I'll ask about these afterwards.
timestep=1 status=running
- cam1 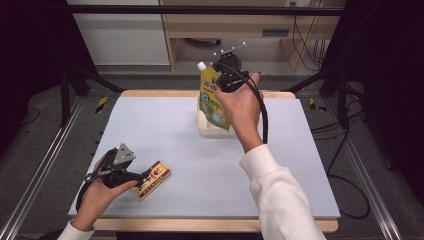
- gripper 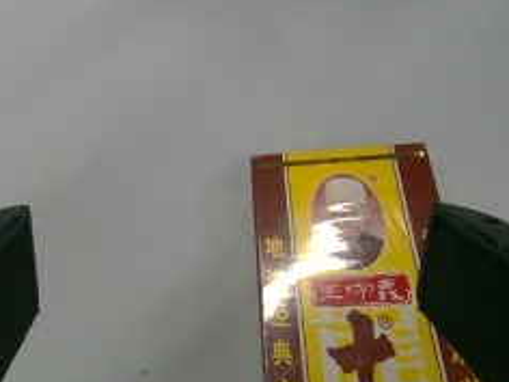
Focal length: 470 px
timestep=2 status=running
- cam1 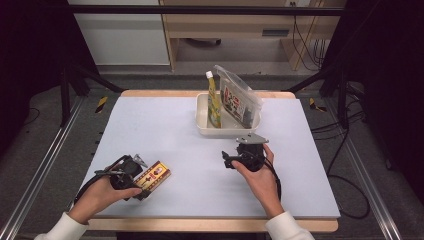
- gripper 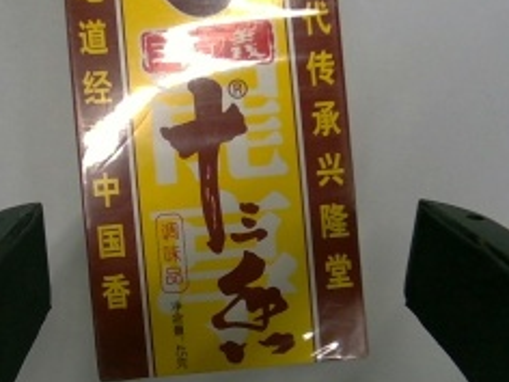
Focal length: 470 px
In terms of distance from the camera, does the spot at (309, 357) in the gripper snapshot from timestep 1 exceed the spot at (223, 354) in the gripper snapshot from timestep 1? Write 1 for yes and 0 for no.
0
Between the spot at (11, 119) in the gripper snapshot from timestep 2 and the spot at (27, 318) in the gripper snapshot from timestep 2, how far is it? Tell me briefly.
My estimate is 58 millimetres.
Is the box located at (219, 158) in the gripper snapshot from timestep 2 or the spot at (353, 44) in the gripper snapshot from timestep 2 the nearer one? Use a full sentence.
It looks like the box located at (219, 158) in the gripper snapshot from timestep 2 is nearer.
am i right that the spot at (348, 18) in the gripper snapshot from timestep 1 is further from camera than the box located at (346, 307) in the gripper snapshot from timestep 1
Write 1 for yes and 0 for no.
1
